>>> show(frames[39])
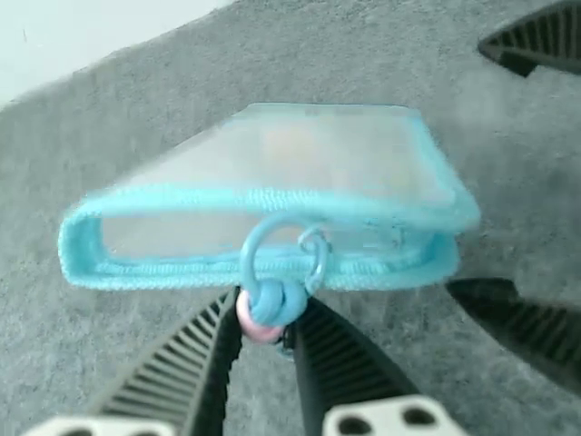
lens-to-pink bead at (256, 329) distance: 0.111 m
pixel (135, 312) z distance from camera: 0.273 m
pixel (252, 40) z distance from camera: 0.392 m
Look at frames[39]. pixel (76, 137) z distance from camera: 0.384 m
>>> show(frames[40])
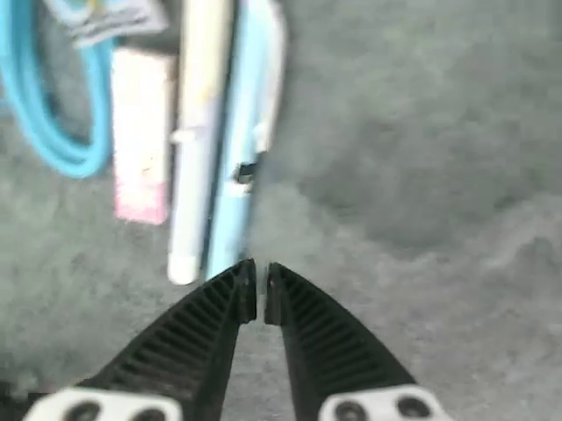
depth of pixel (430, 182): 0.151 m
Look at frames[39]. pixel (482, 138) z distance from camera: 0.272 m
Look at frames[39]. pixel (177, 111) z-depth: 0.367 m
